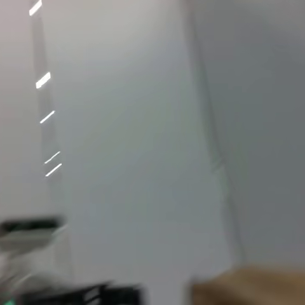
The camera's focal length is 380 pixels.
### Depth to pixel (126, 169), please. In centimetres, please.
~90.0 cm.

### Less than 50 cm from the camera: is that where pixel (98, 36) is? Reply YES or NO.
NO.

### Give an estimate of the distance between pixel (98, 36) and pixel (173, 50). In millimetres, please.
~188 mm.

